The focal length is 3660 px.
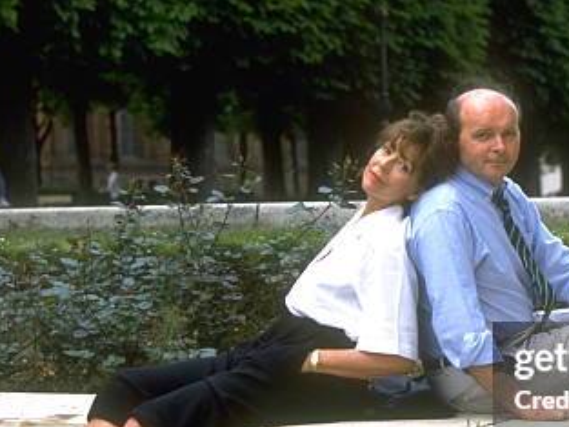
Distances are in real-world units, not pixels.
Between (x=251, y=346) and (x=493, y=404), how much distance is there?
2.35 feet

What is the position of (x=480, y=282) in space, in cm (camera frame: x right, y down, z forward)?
(56, 20, 1038)

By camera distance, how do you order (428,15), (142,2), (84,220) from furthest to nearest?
(428,15) > (142,2) > (84,220)

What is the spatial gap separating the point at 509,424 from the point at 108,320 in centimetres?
456

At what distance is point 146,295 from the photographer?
1429 centimetres

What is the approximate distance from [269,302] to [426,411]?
464cm

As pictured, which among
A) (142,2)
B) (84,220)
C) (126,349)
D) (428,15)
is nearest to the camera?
(126,349)

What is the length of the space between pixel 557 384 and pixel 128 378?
1177 mm

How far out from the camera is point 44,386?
14051mm

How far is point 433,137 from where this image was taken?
10.3 metres

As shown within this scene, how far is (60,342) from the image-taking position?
14100 mm

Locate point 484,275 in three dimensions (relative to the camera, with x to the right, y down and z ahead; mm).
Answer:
(569, 176, 10387)

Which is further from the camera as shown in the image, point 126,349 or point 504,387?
point 126,349

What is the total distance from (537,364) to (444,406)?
1.09 feet

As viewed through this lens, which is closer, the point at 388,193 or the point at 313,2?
the point at 388,193

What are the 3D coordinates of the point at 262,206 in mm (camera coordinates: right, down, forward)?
(-105, -35, 17538)

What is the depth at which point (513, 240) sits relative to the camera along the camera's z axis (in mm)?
10556

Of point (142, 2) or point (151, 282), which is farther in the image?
point (142, 2)

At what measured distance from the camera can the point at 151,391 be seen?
33.1ft

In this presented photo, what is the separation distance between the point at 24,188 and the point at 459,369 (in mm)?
30653

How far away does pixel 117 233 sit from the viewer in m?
15.4

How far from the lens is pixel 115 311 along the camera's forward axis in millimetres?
14046

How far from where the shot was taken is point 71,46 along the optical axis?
39554 mm
